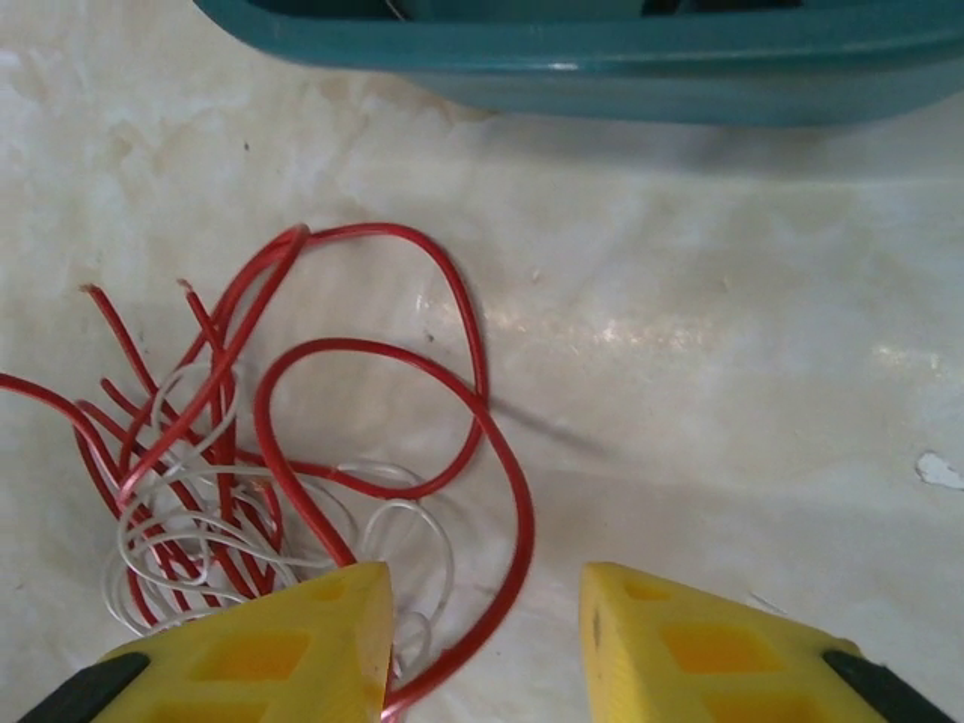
From fingertips to the teal bin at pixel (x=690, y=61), what's the distance?
A: 54cm
B: 28cm
C: 8cm
D: 15cm
C
